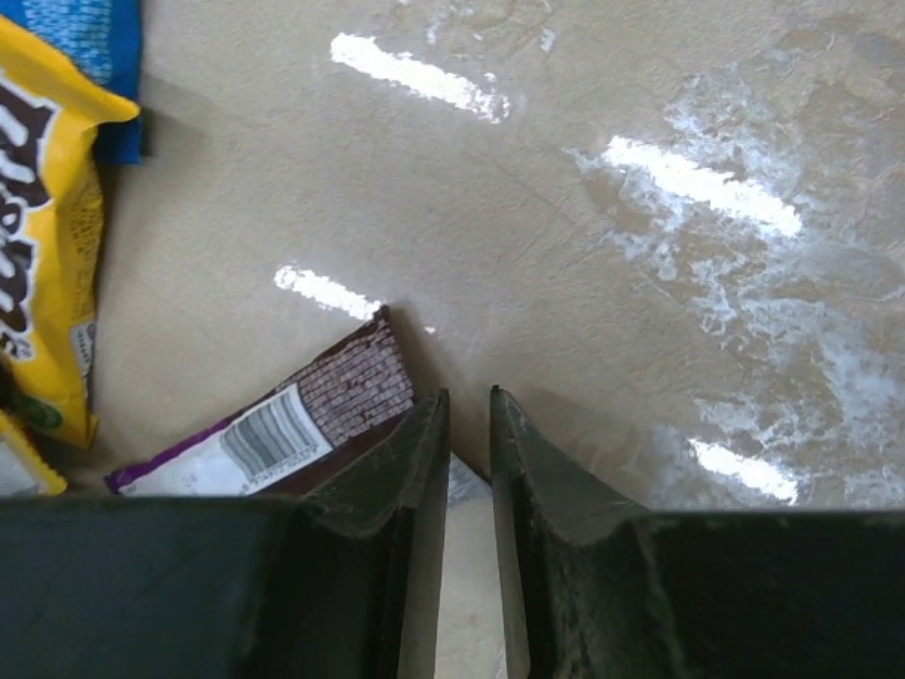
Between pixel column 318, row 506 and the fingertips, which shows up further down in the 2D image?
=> Pixel column 318, row 506 is further down in the 2D image.
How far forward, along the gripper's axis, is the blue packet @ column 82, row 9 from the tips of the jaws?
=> About 81 millimetres.
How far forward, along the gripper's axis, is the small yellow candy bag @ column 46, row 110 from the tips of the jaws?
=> About 52 millimetres.
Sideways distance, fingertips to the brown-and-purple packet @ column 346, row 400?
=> 32 millimetres left.
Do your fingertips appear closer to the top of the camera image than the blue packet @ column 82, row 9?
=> No.
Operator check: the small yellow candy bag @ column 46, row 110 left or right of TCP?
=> Left, I think.
